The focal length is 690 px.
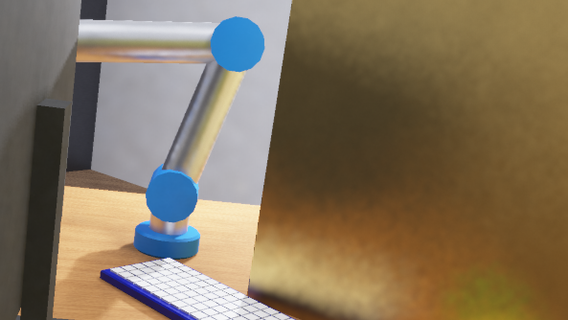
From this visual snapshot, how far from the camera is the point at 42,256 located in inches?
25.35

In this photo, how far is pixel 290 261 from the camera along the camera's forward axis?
941 mm

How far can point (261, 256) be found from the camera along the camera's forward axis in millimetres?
964

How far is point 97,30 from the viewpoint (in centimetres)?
100.8

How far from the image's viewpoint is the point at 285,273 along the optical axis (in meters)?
0.946

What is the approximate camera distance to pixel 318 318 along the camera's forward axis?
0.927 m

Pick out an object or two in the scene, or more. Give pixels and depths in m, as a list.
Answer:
- monitor [4,193]: 0.511 m

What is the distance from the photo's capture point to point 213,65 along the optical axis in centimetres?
106.7

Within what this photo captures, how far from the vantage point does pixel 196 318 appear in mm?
850
